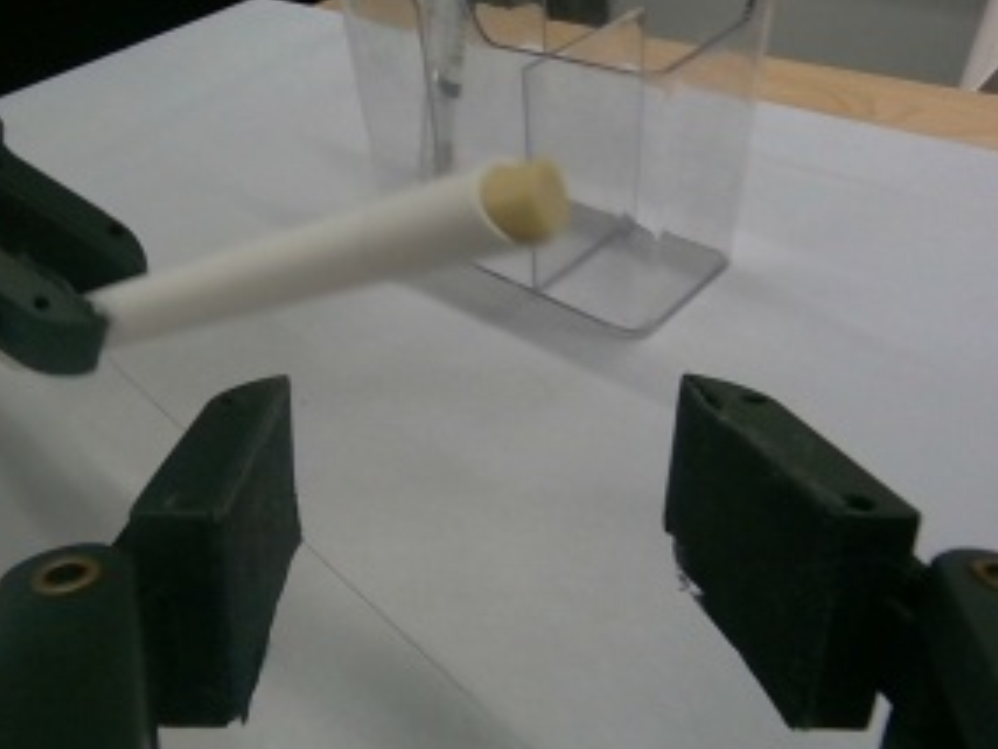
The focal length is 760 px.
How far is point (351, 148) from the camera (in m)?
0.381
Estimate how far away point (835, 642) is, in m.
0.071
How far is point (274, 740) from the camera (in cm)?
16.7
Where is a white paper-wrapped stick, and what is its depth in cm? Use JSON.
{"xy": [491, 208], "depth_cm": 10.4}
